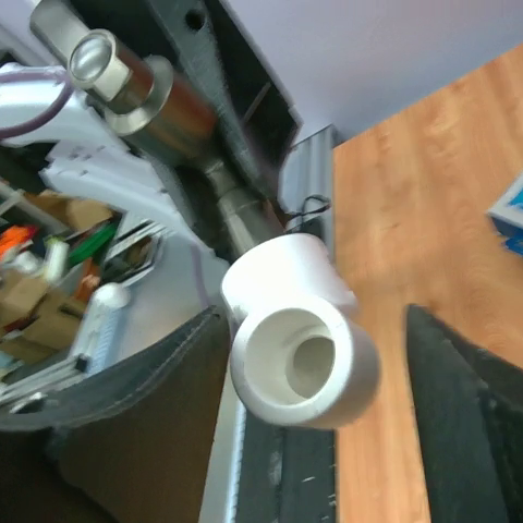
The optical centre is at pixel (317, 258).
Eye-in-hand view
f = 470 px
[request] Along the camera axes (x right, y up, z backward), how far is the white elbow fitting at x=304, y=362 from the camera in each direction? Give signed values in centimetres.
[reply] -0.4, -3.2, -14.3
